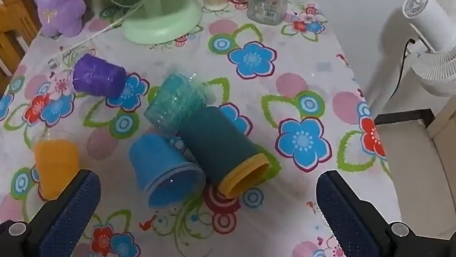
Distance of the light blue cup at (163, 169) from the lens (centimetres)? 26.4 centimetres
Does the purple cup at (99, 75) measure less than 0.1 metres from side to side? Yep
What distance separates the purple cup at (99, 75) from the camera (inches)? 15.2 inches
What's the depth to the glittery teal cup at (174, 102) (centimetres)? 33.6 centimetres
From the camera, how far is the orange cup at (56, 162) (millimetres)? 291 millimetres
